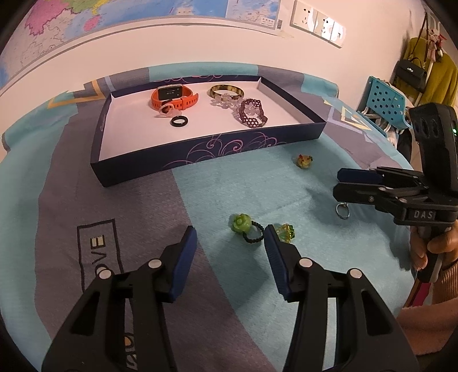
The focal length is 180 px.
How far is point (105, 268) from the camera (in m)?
0.092
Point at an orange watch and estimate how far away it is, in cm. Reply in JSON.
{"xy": [177, 94], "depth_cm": 25.5}
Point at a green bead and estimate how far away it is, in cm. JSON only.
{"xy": [240, 225], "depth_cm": 13.1}
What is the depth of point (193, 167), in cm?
17.1
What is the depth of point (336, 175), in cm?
19.7
